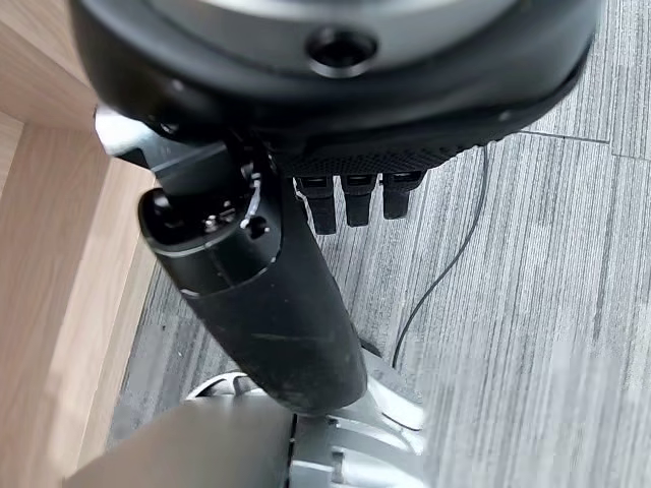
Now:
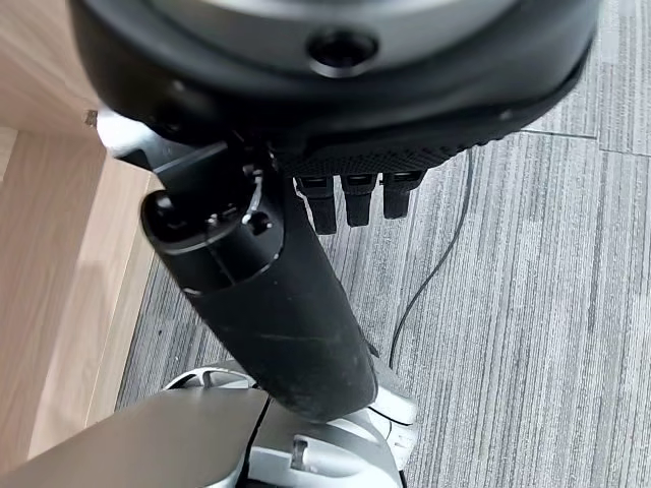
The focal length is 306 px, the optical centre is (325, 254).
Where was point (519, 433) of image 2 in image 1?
[519, 439]
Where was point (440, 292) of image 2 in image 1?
[446, 295]
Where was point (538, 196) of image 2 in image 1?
[548, 200]
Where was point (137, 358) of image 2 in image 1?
[141, 352]
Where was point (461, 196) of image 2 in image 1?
[469, 199]
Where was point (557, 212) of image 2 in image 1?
[567, 217]
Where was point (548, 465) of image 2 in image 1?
[547, 470]
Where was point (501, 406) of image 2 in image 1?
[503, 411]
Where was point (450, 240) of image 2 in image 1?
[457, 242]
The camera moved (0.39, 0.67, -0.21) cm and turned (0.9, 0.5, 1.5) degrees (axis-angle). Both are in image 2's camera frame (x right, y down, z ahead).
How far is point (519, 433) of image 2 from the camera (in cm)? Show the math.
In image 1: (519, 439)
Lens distortion: small
Without the rotation = (519, 439) rotated by (-0.9, -0.5, -1.5) degrees = (522, 439)
Shift in y = 439 - 433 = 6 px, too small to triangulate
Depth ≈ 43.0 cm
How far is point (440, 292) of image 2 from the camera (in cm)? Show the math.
In image 1: (446, 295)
Lens distortion: small
Without the rotation = (446, 295) rotated by (-0.9, -0.5, -1.5) degrees = (444, 297)
Shift in y = 297 - 292 = 5 px, too small to triangulate
Depth ≈ 46.9 cm
